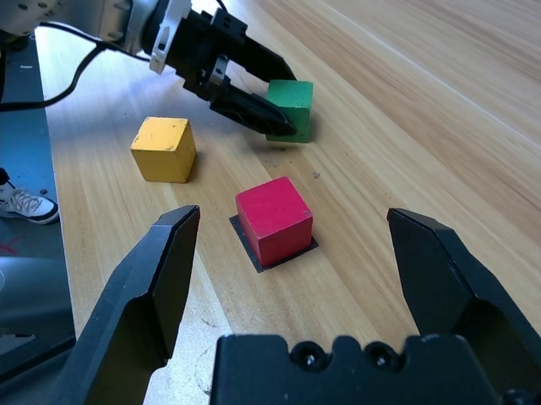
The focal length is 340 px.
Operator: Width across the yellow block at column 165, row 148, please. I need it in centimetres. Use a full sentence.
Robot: In reality, the yellow block at column 165, row 148 is 5.7 centimetres wide.
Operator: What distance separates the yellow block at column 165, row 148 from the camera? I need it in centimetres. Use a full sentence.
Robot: Looking through the camera, the yellow block at column 165, row 148 is about 26.6 centimetres away.
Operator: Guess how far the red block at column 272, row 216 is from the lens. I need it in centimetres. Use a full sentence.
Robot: From the viewpoint of this photo, the red block at column 272, row 216 is 22.0 centimetres away.
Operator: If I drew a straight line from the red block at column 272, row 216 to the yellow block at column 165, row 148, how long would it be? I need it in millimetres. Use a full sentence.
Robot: Measured in 3D, the distance from the red block at column 272, row 216 to the yellow block at column 165, row 148 is 109 millimetres.
